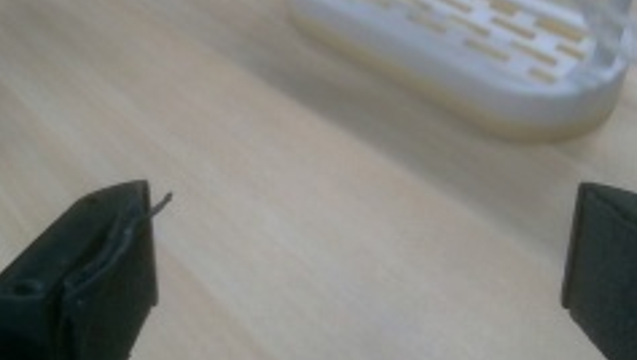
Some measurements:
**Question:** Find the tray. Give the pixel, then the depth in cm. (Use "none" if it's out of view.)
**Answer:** [463, 36], 24.9 cm

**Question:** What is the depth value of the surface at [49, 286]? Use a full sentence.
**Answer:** Seen from the camera, the surface at [49, 286] lies at a depth of 6.5 cm.

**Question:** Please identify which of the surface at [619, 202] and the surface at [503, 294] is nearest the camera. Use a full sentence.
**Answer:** For the surface at [619, 202] versus the surface at [503, 294], closer to the camera is the surface at [619, 202].

